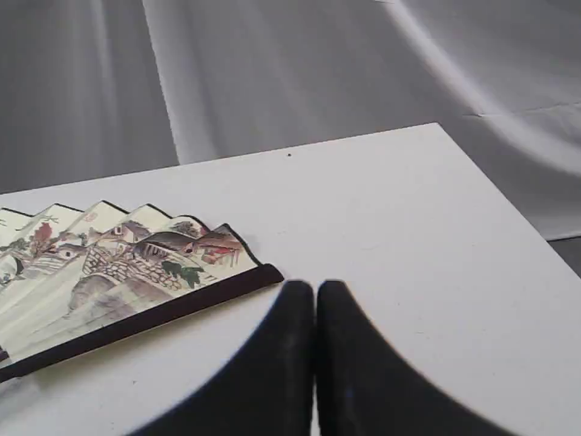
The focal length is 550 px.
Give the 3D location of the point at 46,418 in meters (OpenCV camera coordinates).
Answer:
(-0.158, 0.130, 0.372)

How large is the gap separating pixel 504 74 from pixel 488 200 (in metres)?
0.830

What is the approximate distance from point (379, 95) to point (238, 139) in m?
0.352

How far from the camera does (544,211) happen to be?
54.38 inches

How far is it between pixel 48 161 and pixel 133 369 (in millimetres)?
1055

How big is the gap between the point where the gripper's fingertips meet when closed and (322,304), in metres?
0.021

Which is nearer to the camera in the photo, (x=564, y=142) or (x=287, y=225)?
(x=287, y=225)

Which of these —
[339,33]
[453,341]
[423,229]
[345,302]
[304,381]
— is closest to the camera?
[304,381]

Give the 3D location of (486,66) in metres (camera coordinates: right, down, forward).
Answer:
(0.445, -0.343, 1.209)

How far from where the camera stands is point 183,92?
125.2cm

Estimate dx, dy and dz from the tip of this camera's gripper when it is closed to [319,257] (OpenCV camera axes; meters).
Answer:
(0.020, 0.010, 0.352)

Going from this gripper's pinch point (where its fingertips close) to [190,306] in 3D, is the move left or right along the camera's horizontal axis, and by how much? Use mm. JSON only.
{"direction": "left", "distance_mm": 83}

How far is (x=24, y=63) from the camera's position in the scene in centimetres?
122.5

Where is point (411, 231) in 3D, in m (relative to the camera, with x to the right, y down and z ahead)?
(0.108, 0.012, 0.485)

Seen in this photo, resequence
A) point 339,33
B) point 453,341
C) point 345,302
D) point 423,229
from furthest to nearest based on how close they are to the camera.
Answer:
point 339,33, point 423,229, point 453,341, point 345,302

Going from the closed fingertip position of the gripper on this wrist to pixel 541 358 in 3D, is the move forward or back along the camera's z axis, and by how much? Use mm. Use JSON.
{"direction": "forward", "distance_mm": 228}

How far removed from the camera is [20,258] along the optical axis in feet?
1.719

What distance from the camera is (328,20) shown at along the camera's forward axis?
46.55 inches

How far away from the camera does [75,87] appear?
124.4 cm

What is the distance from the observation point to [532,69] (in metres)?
1.210

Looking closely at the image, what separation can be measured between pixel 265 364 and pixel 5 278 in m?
0.484

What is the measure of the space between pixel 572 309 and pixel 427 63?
3.059 feet

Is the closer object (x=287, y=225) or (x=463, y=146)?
(x=287, y=225)

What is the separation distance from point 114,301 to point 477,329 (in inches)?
10.80

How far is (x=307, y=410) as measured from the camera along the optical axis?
7.1 centimetres

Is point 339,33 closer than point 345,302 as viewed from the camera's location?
No

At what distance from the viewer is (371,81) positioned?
1.234 meters
